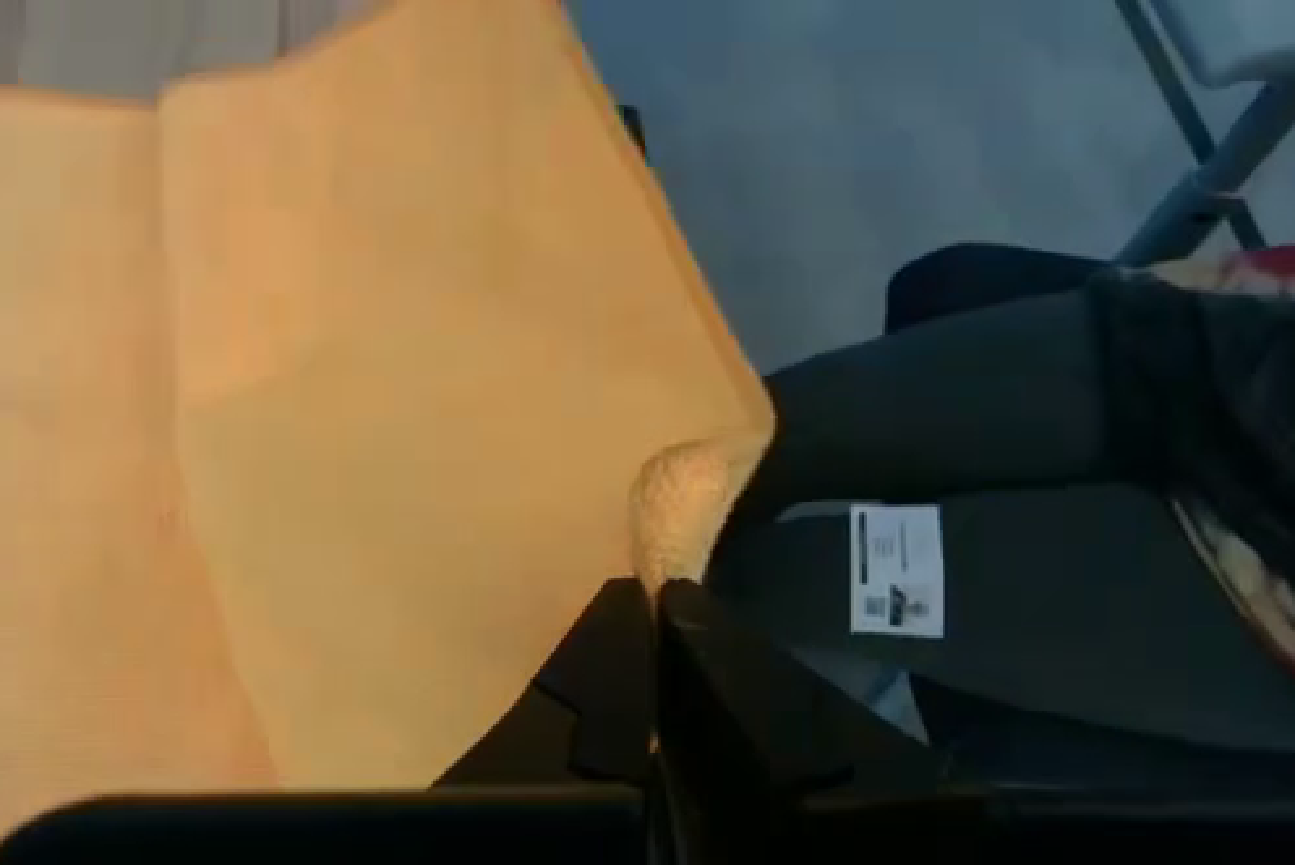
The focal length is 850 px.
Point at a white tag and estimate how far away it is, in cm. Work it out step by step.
Pixel: (894, 537)
Opposite edges: (895, 507), (898, 632)
Span in pixels = √((898 − 895)² + (632 − 507)²) = 125 px
Physical span ≈ 9.2 cm
Distance from the camera = focal length × physical span ÷ span in pixels = 850 × 9.2 ÷ 125 = 62.6 cm
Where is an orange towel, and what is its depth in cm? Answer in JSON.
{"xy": [228, 369], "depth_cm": 28.7}
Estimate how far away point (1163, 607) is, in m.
0.56
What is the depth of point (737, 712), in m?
0.07
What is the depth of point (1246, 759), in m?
0.59
